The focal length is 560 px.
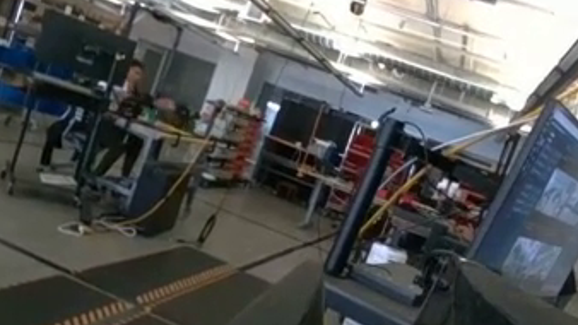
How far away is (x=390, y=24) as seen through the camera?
5.928 metres

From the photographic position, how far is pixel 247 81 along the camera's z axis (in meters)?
6.416

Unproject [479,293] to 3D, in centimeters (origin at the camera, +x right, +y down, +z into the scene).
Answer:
(3.1, 2.1, 8.6)

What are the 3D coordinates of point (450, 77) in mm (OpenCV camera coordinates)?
(1708, -887, 5736)

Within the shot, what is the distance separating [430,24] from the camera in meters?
5.854

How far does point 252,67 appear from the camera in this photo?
20.956 feet

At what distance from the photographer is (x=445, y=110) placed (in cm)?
588.9

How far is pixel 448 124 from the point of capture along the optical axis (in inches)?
229.93

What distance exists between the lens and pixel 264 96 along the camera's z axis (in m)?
6.381

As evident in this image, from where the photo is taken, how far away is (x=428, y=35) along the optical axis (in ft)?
19.290

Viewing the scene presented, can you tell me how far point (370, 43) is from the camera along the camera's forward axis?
5.985 m

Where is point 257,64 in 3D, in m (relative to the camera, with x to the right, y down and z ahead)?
(-0.335, -1.099, 6.361)

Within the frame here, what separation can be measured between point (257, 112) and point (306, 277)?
6.307 m
